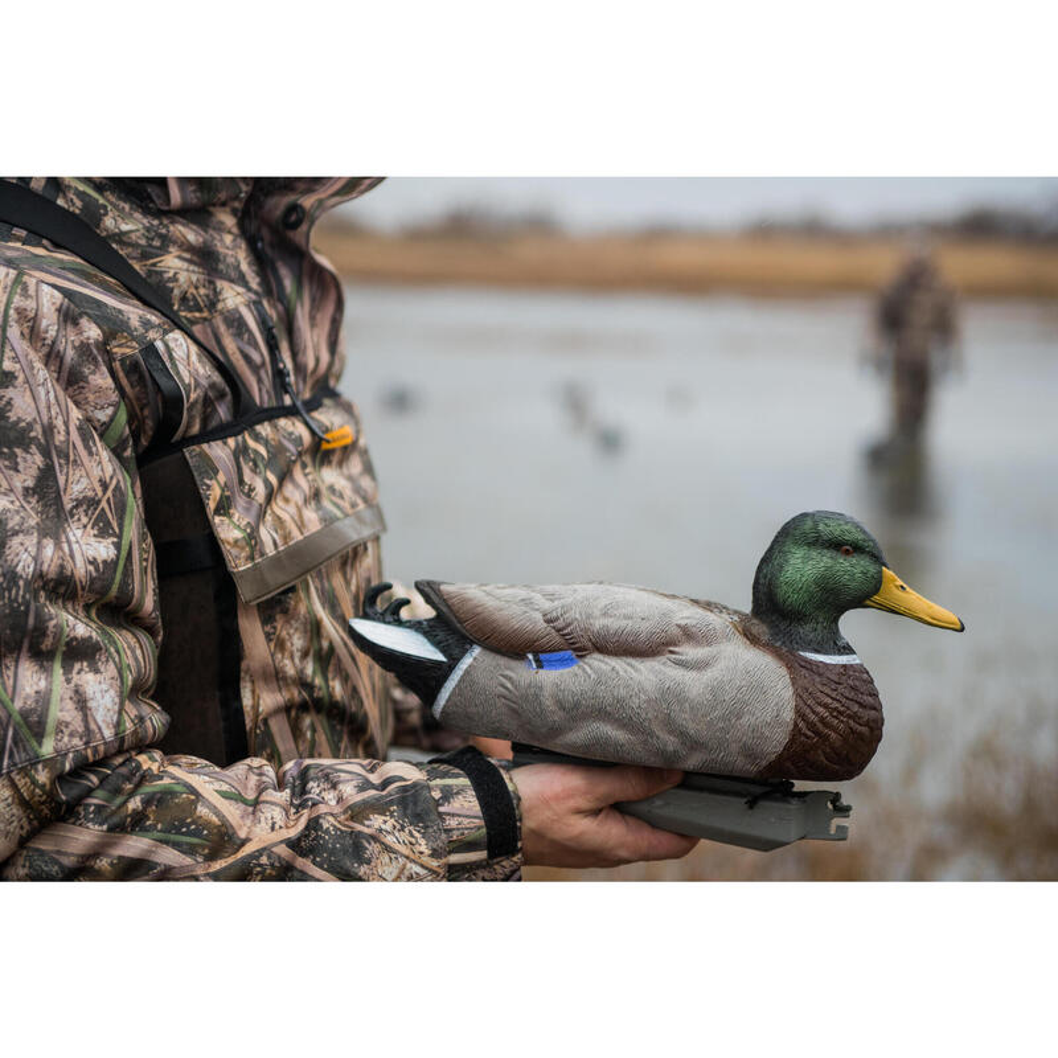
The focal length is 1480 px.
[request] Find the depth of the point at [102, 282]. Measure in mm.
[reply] 939 millimetres
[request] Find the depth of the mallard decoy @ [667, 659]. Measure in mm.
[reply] 958 millimetres
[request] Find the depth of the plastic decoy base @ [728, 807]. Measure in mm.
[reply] 983 millimetres
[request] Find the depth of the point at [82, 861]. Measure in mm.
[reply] 886 millimetres
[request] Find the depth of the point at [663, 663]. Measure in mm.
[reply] 957 millimetres
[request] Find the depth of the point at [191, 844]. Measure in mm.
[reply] 904 millimetres
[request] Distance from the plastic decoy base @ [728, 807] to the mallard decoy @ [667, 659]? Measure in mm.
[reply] 112 millimetres
